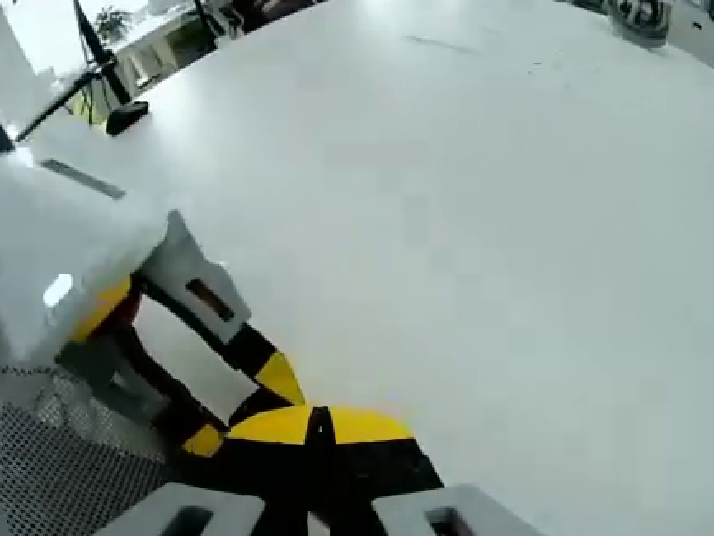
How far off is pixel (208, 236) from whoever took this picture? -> approx. 308 millimeters
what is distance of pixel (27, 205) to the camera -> approx. 57 millimeters
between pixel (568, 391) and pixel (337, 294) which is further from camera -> pixel (337, 294)
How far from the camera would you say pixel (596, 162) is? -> approx. 283 millimeters
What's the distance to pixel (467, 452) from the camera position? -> approx. 175 millimeters
